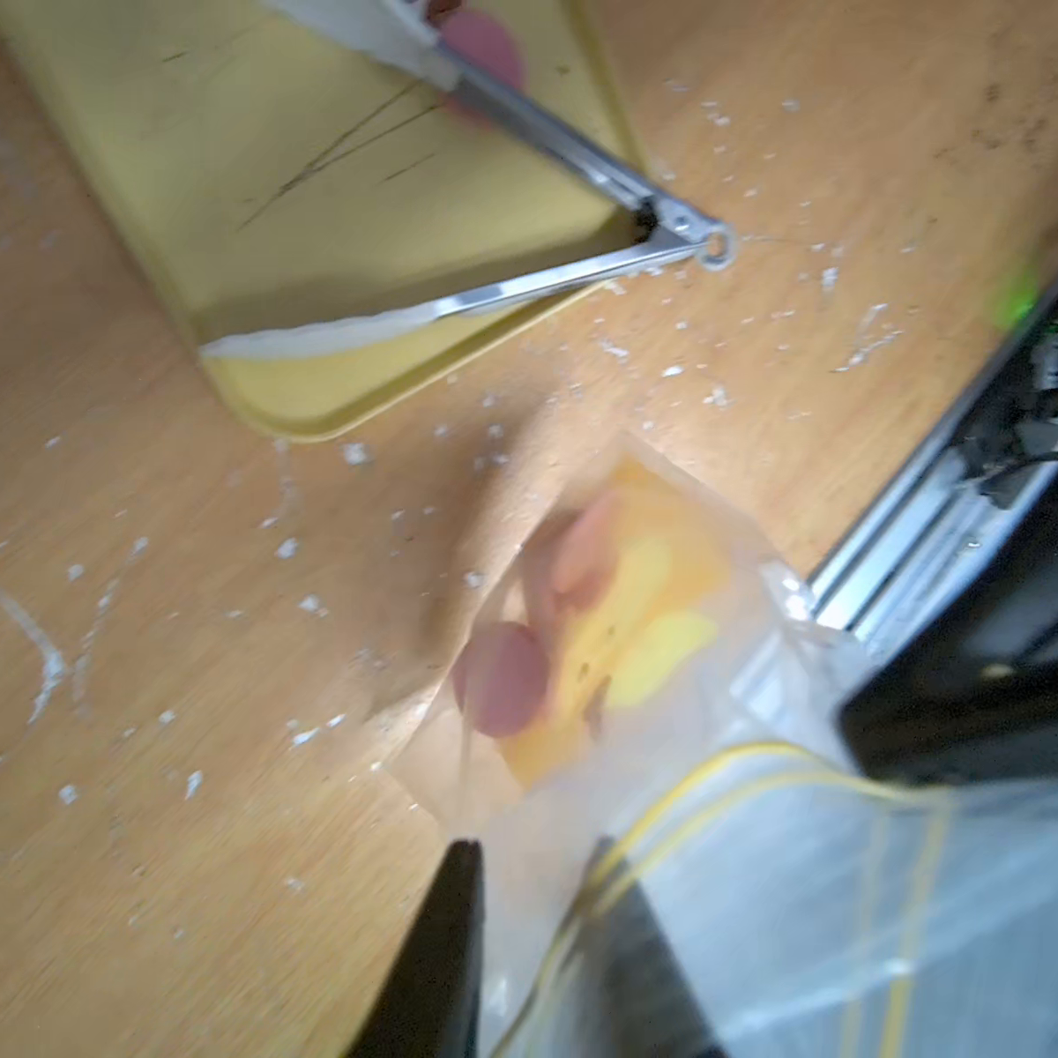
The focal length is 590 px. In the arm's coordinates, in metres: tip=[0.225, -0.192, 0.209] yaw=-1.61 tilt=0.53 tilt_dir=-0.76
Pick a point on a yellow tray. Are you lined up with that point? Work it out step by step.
Yellow tray: at (195, 97)
Spot straight below the gripper: (369, 615)
Offset right in the picture ≈ -0.063 m
Offset up in the picture ≈ 0.201 m
Picture right, in the arm's axes = (cos(yaw), sin(yaw)) = (cos(-1.61), sin(-1.61)) = (-0.039, -0.999)
Picture up, in the arm's axes = (-sin(yaw), cos(yaw)) = (0.999, -0.039)
Move = offset right × picture right + offset up × picture up = -0.063 × (-0.039, -0.999) + 0.201 × (0.999, -0.039) = (0.203, 0.055) m
Target = tip + move = (0.225, -0.192) + (0.203, 0.055) = (0.428, -0.137) m
Distance to move = √(0.203² + 0.055²) = 0.210 m
Lined up (within 0.02 m)? 0.210 ≥ 0.02, so no
